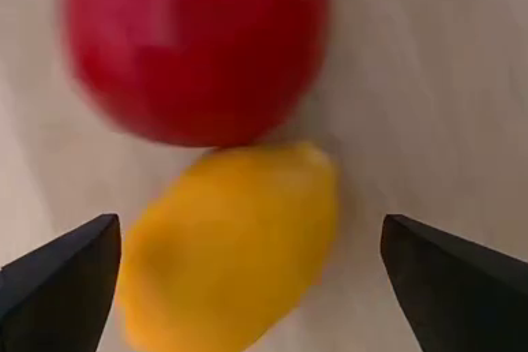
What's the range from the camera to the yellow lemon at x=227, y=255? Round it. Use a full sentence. The yellow lemon at x=227, y=255 sits 10cm from the camera.
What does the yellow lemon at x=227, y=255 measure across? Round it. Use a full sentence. Edge to edge, the yellow lemon at x=227, y=255 spans 4cm.
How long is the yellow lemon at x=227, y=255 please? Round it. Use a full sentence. The maximum extent of the yellow lemon at x=227, y=255 is roughly 7cm.
